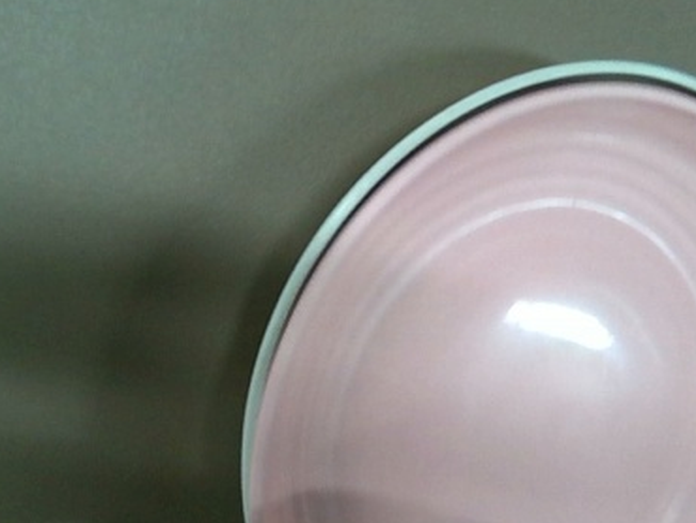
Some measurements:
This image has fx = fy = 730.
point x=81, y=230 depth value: 17.0 centimetres
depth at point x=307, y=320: 17.8 centimetres
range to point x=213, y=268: 18.4 centimetres
